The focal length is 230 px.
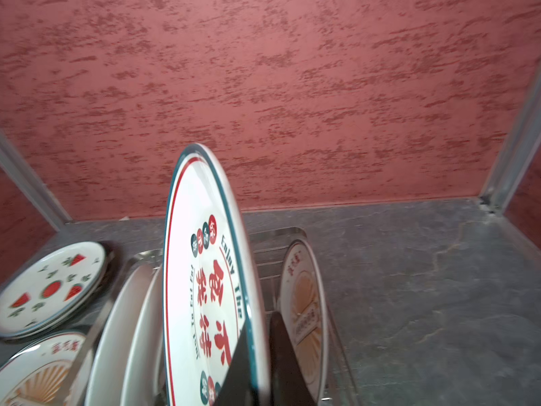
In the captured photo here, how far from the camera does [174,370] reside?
0.639 ft

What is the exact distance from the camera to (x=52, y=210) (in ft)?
2.236

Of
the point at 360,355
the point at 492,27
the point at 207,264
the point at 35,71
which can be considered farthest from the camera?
the point at 35,71

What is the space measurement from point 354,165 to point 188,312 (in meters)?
0.459

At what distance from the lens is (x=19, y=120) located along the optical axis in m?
0.531

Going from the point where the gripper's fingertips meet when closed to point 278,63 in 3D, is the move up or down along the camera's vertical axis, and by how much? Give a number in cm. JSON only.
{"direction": "up", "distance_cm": 29.2}

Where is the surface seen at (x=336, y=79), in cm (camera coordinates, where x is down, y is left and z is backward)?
(-21.9, -12.3, -43.1)

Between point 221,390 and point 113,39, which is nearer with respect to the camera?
point 221,390

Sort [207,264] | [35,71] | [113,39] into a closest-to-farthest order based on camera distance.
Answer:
[207,264]
[113,39]
[35,71]

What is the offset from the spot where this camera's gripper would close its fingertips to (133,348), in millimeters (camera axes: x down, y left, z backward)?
(84, 128, -123)

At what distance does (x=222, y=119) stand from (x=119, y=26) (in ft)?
0.775

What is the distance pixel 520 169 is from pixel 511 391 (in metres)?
0.405

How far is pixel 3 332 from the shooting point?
0.391m

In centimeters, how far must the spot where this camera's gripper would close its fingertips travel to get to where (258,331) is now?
3.5

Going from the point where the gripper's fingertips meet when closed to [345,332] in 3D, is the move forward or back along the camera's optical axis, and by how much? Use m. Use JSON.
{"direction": "forward", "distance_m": 0.260}

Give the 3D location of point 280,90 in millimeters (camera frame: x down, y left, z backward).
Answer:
(-209, -18, -446)

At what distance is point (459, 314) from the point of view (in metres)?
0.356

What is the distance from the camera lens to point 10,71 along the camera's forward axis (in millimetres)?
462

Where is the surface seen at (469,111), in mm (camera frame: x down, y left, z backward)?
(-166, -383, -456)

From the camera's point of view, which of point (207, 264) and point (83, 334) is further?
point (83, 334)

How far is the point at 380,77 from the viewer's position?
42.7cm

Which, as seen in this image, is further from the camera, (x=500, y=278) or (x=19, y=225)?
(x=19, y=225)

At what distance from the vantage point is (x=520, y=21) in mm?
374

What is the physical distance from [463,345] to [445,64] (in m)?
0.420

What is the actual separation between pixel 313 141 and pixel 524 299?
41.0 centimetres

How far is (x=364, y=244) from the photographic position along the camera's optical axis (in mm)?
475

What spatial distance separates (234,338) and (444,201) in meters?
0.586
